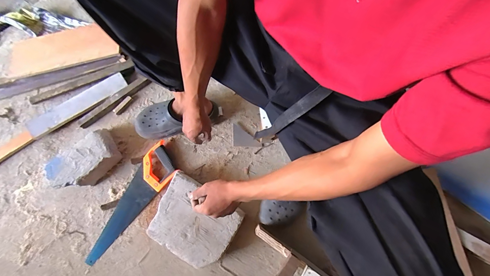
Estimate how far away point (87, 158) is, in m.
0.740
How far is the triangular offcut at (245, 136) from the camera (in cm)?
81.4
